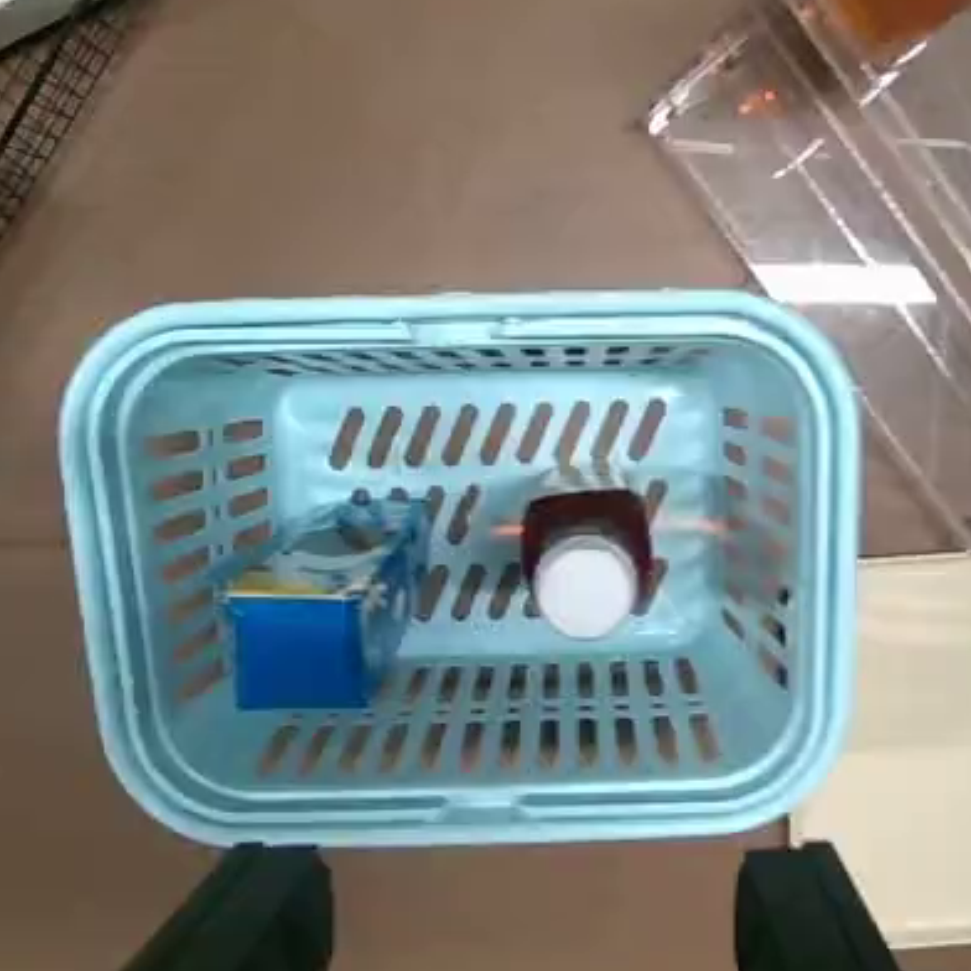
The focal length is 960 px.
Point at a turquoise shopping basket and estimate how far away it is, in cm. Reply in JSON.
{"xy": [219, 419], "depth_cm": 47.8}
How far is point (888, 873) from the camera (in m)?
0.624
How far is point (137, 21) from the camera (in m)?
0.511
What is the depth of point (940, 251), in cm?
54.4
